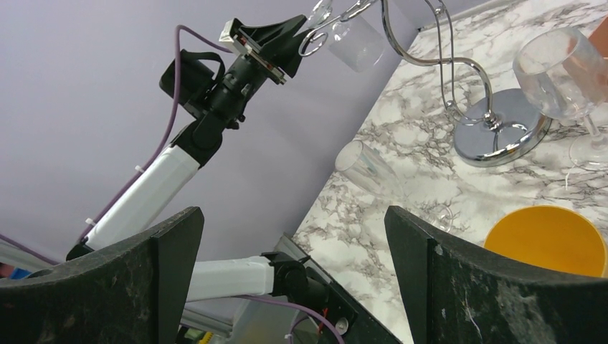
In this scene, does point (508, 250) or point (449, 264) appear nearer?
point (449, 264)

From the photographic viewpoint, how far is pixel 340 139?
0.910 metres

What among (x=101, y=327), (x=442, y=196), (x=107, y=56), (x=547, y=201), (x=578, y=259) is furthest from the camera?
(x=107, y=56)

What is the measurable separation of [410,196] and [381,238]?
0.324ft

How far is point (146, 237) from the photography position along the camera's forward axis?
103 mm

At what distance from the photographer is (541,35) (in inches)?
12.68

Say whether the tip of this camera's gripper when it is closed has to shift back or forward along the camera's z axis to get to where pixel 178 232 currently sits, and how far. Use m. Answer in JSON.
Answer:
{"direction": "back", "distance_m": 0.028}

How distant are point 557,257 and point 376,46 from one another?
1.186 feet

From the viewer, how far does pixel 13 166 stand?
613 millimetres

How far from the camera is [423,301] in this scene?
10.2 cm

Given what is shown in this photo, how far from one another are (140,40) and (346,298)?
684 mm

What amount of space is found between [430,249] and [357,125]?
854 millimetres

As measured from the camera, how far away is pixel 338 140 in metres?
0.908

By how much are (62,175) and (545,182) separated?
870 millimetres

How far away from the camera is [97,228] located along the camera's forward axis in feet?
1.375

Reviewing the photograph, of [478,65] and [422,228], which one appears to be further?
[478,65]

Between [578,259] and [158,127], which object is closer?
[578,259]

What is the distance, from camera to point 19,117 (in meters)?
0.603

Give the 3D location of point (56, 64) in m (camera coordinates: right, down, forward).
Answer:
(-0.498, -0.219, 0.614)

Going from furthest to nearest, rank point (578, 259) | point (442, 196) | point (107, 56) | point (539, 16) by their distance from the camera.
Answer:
1. point (107, 56)
2. point (539, 16)
3. point (442, 196)
4. point (578, 259)

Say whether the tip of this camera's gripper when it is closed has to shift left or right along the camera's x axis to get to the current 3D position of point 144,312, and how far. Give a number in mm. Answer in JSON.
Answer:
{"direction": "left", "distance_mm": 45}

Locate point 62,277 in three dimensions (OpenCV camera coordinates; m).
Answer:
(-0.054, 0.023, 0.068)

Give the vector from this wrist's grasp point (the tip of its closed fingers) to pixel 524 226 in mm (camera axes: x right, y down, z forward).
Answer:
(193, 26, 116)

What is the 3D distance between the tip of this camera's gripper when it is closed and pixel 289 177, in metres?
0.716

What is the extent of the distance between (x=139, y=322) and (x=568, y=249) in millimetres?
329

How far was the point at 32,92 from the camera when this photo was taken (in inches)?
23.83

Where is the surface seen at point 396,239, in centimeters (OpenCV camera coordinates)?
(3.9, 2.8, 13.2)
